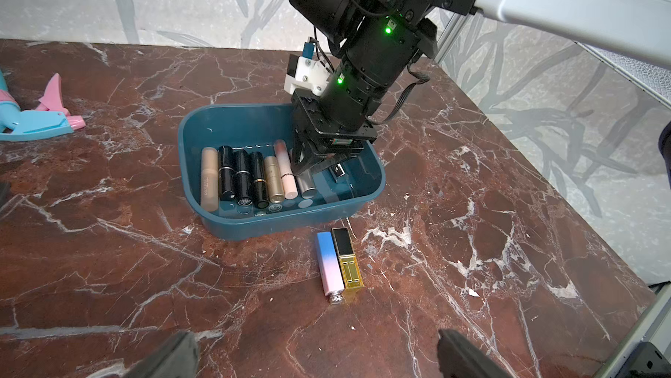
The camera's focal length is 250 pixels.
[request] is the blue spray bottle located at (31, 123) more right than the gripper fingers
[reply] No
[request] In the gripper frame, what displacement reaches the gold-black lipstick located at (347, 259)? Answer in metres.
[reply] 0.039 meters to the right; 0.107 meters down; 0.180 meters forward
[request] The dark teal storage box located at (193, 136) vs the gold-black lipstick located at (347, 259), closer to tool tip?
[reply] The gold-black lipstick
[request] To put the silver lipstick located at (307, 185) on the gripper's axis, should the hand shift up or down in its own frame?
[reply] Down
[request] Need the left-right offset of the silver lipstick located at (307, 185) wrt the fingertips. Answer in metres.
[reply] 0.010 meters to the left
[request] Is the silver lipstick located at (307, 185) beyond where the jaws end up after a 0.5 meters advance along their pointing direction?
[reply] No
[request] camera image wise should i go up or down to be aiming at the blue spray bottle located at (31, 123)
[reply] Up
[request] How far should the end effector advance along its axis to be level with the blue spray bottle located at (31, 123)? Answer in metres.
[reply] 0.237 meters
